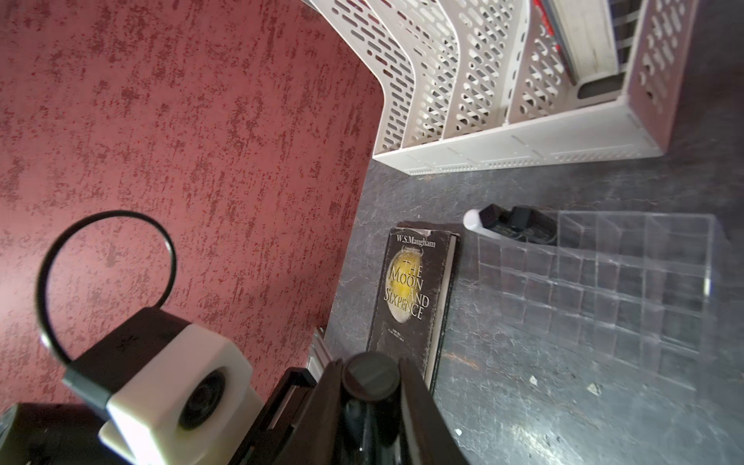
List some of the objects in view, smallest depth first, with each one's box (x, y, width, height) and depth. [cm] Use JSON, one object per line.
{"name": "black plastic part", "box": [63, 307, 127, 111], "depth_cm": 8.3}
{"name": "black plastic part", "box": [179, 370, 47, 61], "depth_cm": 9.1}
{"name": "black plastic part", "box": [228, 368, 89, 97], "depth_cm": 13.1}
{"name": "clear plastic organizer box", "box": [477, 212, 249, 183], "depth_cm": 20.6}
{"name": "white plastic file organizer", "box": [313, 0, 386, 175], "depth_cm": 31.5}
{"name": "black book", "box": [367, 228, 92, 161], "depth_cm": 38.9}

